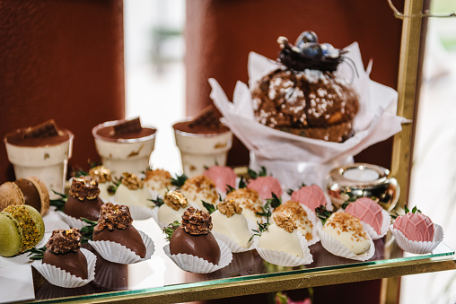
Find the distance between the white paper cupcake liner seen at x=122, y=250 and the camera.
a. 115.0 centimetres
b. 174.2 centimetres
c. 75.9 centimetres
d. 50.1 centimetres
c. 75.9 centimetres
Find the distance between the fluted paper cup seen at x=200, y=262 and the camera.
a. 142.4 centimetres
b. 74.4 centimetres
b. 74.4 centimetres
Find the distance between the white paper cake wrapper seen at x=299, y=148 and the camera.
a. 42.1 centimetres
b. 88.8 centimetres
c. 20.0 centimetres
b. 88.8 centimetres
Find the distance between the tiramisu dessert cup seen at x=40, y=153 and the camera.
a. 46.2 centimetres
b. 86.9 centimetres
b. 86.9 centimetres
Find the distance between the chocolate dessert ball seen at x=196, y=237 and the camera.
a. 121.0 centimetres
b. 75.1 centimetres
b. 75.1 centimetres
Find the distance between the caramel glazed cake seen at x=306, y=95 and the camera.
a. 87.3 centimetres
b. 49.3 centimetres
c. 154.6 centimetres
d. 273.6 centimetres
a. 87.3 centimetres
